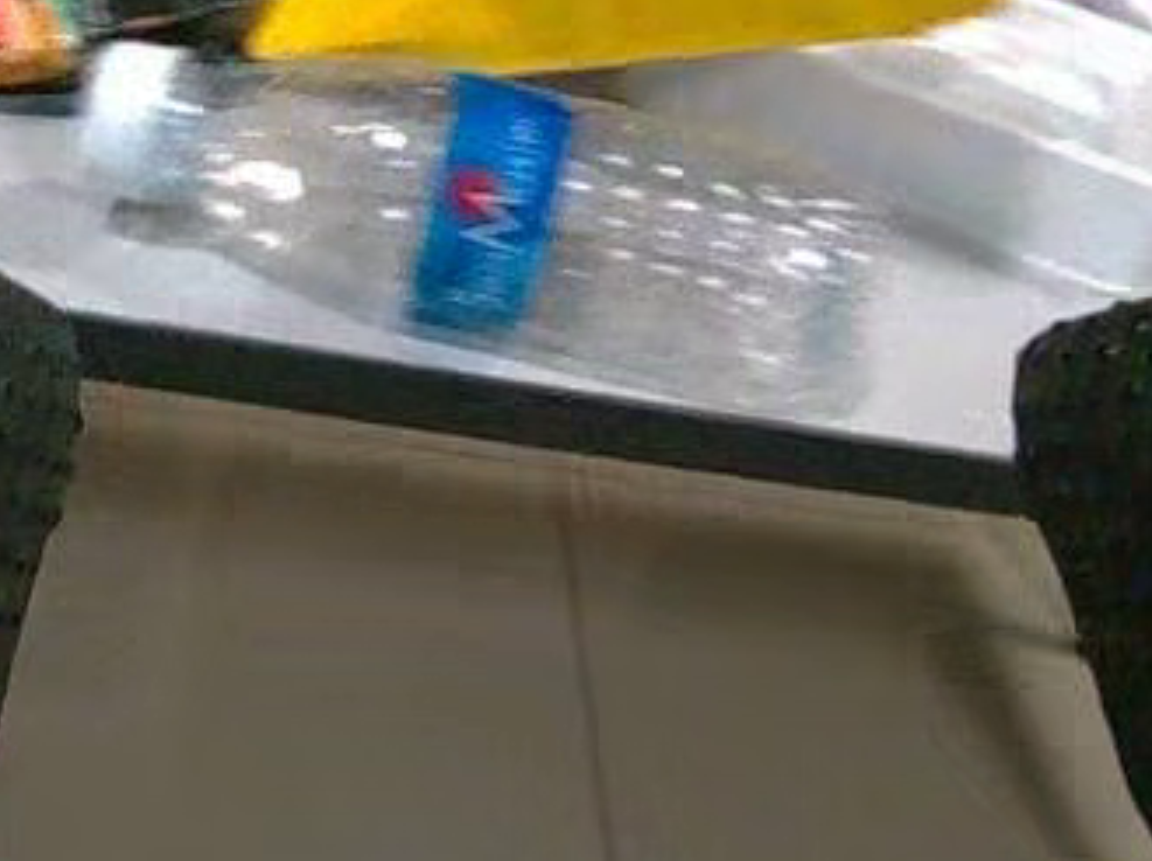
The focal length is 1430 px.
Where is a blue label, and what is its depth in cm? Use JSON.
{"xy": [495, 190], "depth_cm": 26.2}
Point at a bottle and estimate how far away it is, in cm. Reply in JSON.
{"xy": [593, 239], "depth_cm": 28.3}
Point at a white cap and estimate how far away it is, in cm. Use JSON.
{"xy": [127, 92], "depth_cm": 27.3}
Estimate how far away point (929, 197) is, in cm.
36.7
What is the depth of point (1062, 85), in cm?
37.5
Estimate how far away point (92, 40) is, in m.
0.32
